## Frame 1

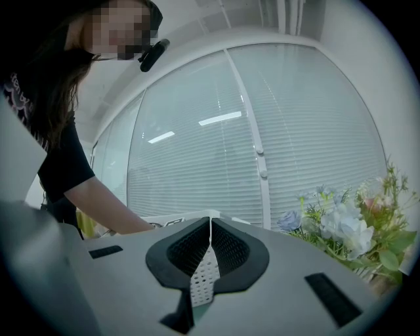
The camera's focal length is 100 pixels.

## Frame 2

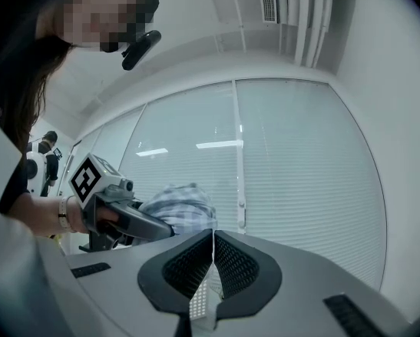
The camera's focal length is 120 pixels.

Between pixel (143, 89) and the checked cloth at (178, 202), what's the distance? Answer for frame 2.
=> 2.223 m
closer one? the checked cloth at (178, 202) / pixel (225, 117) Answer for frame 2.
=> The checked cloth at (178, 202)
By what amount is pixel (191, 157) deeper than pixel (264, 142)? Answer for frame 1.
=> 0.122 m
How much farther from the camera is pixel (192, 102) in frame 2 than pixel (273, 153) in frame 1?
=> 0.617 m
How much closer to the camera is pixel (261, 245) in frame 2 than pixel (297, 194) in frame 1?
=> 0.285 m
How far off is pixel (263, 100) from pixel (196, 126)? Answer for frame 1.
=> 0.434 m
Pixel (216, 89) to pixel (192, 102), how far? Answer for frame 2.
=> 0.272 m
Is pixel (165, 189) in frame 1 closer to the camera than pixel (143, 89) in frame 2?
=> Yes
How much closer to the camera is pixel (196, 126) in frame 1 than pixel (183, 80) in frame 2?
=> 0.724 m
